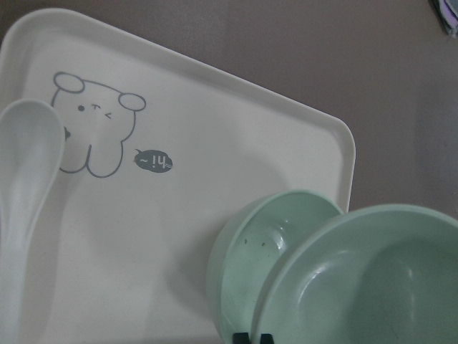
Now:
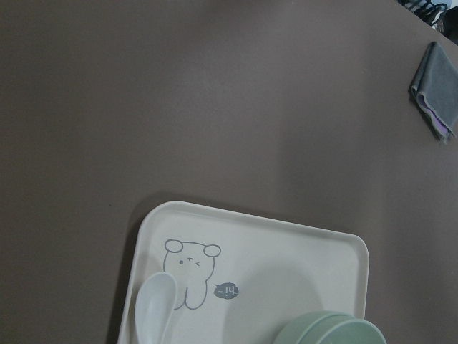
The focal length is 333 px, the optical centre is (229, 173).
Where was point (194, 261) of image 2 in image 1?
[102, 111]
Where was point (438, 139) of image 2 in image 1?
[446, 33]
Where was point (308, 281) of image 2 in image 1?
[274, 169]
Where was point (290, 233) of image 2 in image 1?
[249, 103]
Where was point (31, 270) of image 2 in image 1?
out of view
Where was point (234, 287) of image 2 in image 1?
[166, 158]
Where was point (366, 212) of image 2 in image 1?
[354, 98]
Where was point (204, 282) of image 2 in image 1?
[118, 142]
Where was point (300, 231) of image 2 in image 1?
[263, 101]
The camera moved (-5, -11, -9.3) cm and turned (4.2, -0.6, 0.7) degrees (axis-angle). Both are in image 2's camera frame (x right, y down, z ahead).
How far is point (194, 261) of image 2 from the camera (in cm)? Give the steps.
Match in image 1: (102, 111)
Lens distortion: small
Corrected for the turn = (102, 111) rotated by (-4.2, 0.6, -0.7) degrees = (107, 138)
Shift in y = 138 - 261 = -123 px
Pixels from centre = 138 - 173 = -35 px
Depth = (focal length * move down - pixels from centre * move ahead) / shift = (333 * (-11) - (-35) * (-9.3)) / (-123) = (-3663 - 325.5) / (-123) = -3988.5 / (-123) = 32.4 cm
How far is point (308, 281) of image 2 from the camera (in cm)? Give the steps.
Match in image 1: (274, 169)
Lens distortion: small
Corrected for the turn = (274, 169) rotated by (-4.2, 0.6, -0.7) degrees = (278, 193)
Shift in y = 193 - 281 = -88 px
Pixels from centre = 193 - 173 = 20 px
Depth = (focal length * move down - pixels from centre * move ahead) / shift = (333 * (-11) - 20 * (-9.3)) / (-88) = (-3663 - (-186)) / (-88) = -3477 / (-88) = 39.5 cm
